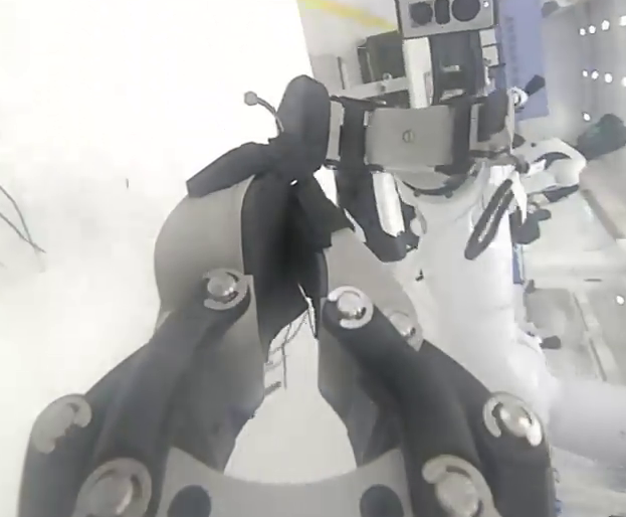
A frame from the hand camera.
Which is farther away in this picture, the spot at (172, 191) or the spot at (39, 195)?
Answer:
The spot at (172, 191) is farther.
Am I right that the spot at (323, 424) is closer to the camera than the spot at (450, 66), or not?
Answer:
No
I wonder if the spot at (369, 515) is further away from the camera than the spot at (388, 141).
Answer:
No
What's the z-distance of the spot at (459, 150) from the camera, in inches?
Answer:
10.2 inches, roughly.
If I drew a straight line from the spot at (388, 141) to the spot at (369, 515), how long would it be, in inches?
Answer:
Looks like 9.9 inches.
